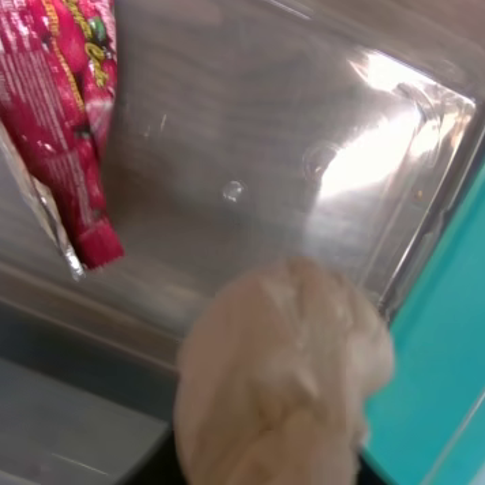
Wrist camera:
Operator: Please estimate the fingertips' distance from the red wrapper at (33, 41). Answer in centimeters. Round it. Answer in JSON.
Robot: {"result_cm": 16}
